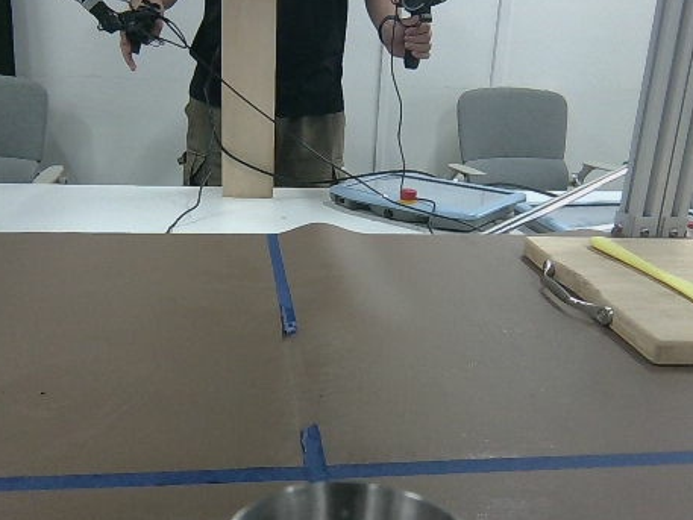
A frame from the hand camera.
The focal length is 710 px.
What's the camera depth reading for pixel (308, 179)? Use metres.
1.69 meters
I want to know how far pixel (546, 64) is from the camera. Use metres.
2.67 meters
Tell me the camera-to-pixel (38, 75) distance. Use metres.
2.35 meters
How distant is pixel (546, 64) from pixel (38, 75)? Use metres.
1.82 meters
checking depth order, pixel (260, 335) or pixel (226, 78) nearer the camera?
pixel (260, 335)
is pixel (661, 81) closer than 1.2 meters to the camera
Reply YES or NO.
YES
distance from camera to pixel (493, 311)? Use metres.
0.54 meters
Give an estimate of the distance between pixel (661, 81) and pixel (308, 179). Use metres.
1.08 meters
